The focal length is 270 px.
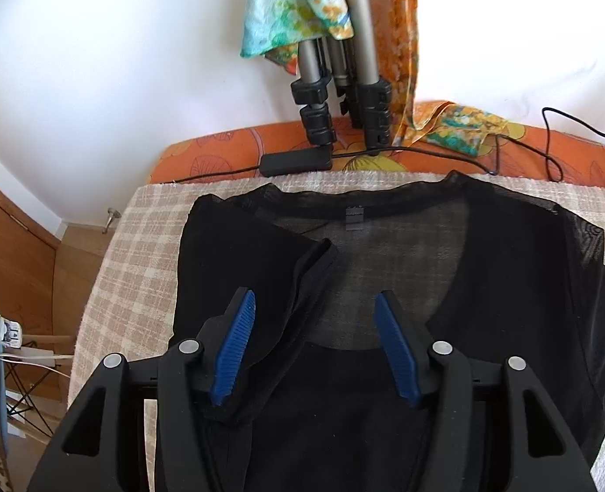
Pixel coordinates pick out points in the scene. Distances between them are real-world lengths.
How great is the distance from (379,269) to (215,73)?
0.251 m

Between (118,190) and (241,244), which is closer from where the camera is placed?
(241,244)

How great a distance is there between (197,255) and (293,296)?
85 mm

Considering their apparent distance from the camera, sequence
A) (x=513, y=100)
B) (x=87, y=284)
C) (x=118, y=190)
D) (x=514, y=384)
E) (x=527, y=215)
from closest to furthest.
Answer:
(x=514, y=384)
(x=527, y=215)
(x=513, y=100)
(x=118, y=190)
(x=87, y=284)

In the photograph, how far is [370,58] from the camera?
0.143 metres

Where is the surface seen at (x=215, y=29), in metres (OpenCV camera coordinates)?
(-0.085, -0.200, 0.183)

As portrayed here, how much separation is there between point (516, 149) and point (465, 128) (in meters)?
0.058

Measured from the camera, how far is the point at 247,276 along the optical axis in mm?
186

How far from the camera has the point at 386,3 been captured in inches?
4.57

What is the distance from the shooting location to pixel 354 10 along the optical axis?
11.4 cm

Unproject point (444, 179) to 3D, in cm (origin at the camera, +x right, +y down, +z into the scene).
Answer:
(11.1, -5.1, 18.7)

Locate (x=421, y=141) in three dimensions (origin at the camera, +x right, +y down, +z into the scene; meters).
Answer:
(0.105, -0.091, 0.210)

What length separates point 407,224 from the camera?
0.181 m

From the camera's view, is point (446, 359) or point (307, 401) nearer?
point (446, 359)

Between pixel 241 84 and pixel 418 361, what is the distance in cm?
28.6

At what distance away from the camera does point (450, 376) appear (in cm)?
6.1

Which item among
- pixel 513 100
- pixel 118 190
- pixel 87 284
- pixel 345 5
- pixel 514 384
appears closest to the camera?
pixel 514 384

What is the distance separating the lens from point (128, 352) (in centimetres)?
20.1

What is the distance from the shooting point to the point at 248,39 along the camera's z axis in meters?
0.131

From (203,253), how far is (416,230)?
0.518 feet

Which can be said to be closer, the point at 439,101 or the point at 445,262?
the point at 445,262

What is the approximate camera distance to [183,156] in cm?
32.1

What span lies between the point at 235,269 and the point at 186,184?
15.6 cm
